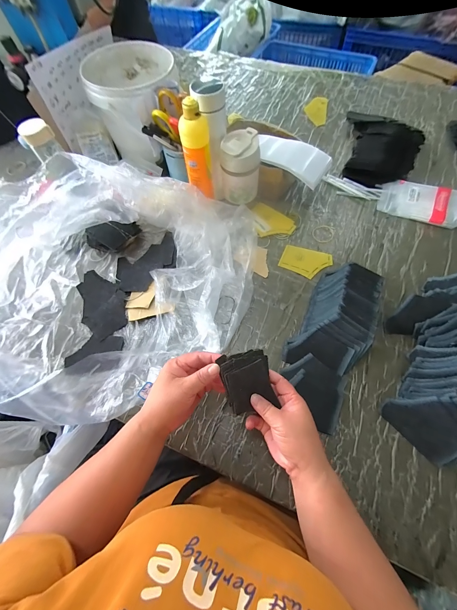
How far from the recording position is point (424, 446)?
0.38 metres

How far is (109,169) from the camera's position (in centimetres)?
38.5

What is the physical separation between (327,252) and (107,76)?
0.67 m

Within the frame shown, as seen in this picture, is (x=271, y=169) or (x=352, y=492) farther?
(x=271, y=169)

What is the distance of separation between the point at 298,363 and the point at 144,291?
1.099ft

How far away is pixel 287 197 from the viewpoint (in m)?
0.62

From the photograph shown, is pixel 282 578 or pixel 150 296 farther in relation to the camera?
pixel 150 296

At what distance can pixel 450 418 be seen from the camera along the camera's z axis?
366mm

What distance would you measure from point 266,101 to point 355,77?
0.984ft

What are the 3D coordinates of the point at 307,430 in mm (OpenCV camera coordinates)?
(100, 159, 316)

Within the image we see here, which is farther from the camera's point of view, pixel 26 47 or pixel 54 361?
pixel 26 47

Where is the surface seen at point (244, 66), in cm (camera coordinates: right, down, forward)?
(5.7, -85.2, 88.9)

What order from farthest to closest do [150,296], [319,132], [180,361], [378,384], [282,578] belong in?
[319,132]
[150,296]
[378,384]
[180,361]
[282,578]

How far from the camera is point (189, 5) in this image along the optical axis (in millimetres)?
1731

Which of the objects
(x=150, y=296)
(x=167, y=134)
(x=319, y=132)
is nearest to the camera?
(x=150, y=296)

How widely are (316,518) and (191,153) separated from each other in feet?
1.91

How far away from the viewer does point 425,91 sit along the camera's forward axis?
2.471 feet

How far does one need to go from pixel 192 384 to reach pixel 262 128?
615mm

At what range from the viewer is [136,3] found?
3.335 ft

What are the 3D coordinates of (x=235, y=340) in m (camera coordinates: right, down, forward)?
(0.013, 0.067, 0.465)

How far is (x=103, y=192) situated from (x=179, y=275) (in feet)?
0.64

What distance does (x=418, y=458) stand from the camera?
373 mm

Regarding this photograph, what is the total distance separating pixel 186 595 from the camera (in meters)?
0.19
